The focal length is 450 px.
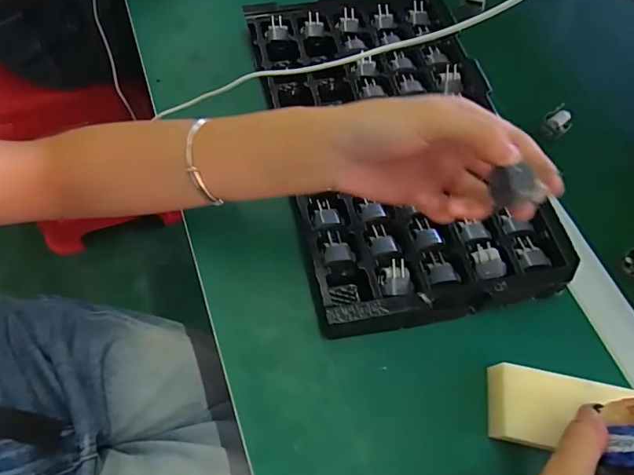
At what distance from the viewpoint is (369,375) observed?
1.179 feet

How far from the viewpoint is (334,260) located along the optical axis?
369 millimetres

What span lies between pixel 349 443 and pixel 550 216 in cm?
24.5

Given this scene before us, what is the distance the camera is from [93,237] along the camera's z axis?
3.558 feet

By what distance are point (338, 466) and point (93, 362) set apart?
0.256 meters

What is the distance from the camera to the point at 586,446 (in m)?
0.296

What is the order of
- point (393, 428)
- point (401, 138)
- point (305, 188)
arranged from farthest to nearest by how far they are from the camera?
1. point (393, 428)
2. point (305, 188)
3. point (401, 138)

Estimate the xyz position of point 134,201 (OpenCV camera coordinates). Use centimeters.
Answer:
(-14.5, -2.9, 33.9)

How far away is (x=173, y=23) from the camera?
1.606ft

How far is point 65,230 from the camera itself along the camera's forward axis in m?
1.058

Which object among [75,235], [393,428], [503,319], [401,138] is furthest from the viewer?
[75,235]

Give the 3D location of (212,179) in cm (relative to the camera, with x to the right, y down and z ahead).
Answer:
(-7.6, -4.2, 31.6)

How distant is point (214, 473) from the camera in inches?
15.98

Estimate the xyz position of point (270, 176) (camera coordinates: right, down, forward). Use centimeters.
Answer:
(-3.3, -4.2, 30.6)

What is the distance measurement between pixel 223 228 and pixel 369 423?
197mm

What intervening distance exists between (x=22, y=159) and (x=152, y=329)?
25.0cm

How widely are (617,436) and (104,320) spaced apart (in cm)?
45.0

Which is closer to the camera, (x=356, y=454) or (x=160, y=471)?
(x=356, y=454)

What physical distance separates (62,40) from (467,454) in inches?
28.50

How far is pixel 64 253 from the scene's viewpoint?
1086 millimetres

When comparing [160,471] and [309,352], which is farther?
[160,471]

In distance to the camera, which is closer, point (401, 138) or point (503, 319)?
point (401, 138)

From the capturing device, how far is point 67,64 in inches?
25.13
